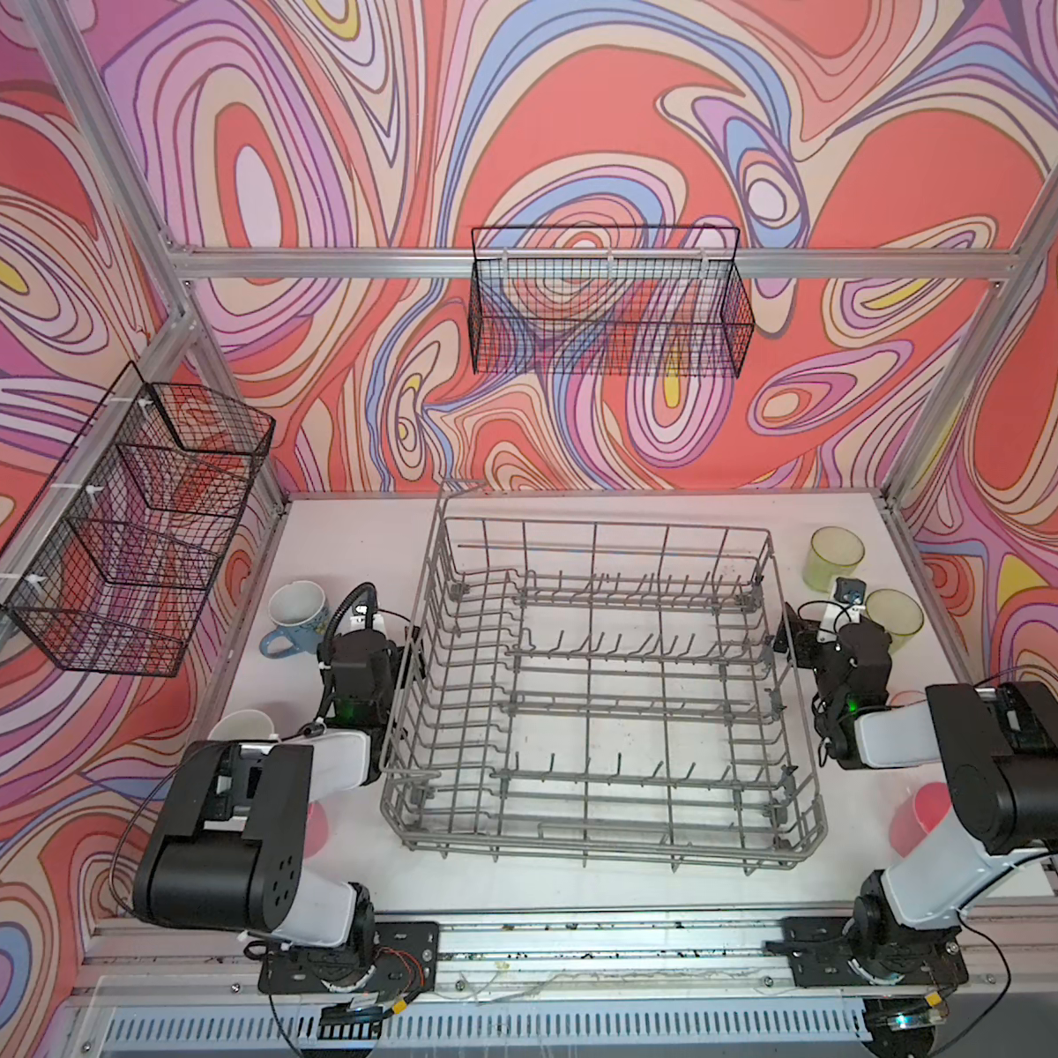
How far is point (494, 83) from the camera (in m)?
0.793
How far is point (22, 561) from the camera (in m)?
0.649
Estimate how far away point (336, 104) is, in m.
0.800
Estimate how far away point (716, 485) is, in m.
1.281
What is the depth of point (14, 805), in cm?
66.3
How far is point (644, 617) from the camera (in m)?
1.032
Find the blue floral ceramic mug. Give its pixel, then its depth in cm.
(297, 609), 96.9 cm
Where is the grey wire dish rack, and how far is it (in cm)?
(560, 688), 95.5 cm
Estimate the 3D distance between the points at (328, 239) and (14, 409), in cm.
45.8
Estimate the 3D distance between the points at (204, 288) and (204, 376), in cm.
13.9
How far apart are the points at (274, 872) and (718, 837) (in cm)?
57.9
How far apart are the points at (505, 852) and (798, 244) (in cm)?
93.4
